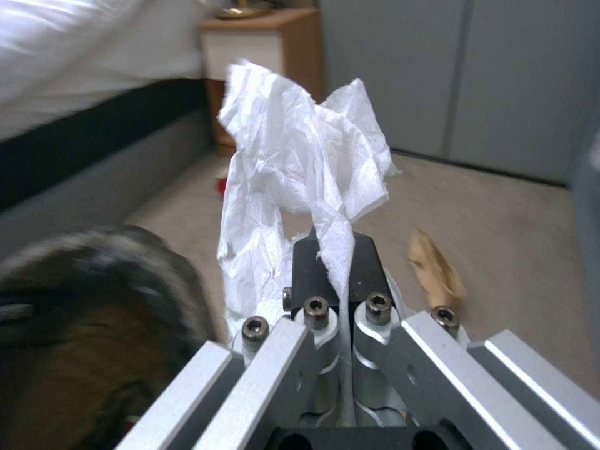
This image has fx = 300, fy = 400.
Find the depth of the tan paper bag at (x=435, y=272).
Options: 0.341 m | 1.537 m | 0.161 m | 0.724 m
0.724 m
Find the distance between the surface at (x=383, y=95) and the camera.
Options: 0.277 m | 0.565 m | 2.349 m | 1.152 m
1.152 m
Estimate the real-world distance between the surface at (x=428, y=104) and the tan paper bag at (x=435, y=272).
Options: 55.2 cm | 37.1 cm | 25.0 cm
55.2 cm
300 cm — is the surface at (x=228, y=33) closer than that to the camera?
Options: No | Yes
Yes
